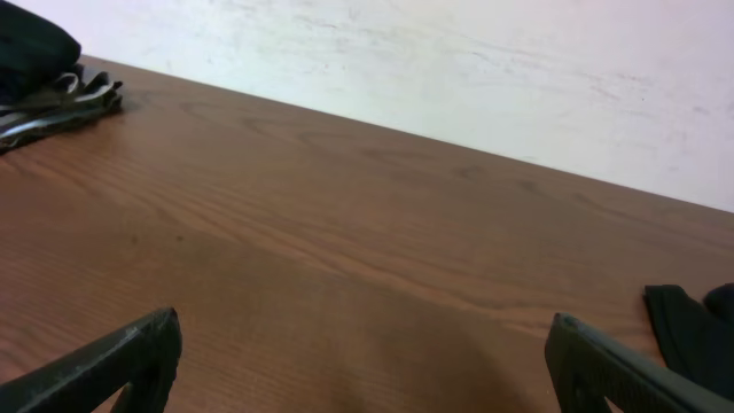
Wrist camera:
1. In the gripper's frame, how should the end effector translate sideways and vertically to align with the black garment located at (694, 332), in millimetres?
Right by 292 millimetres and down by 167 millimetres.
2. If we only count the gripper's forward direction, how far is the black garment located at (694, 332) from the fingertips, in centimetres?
18.1 centimetres.
